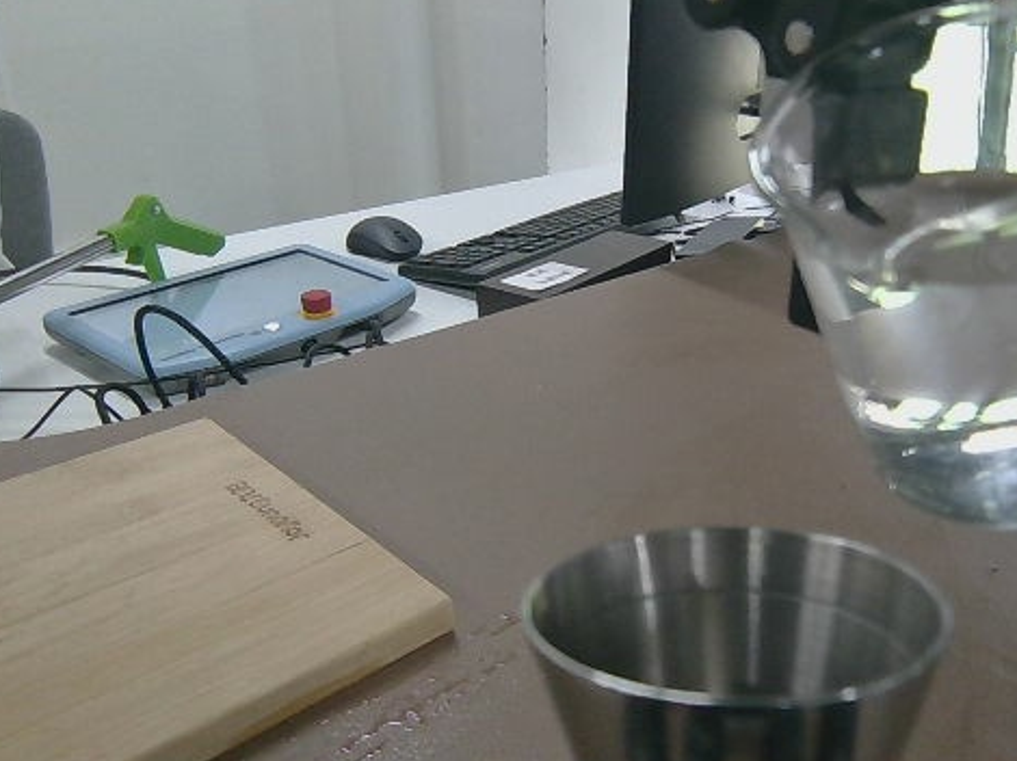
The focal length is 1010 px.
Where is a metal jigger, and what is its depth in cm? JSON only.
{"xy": [736, 671], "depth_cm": 13.2}
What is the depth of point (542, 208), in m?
1.485
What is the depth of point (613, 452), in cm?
58.0
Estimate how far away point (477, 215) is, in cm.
143.7
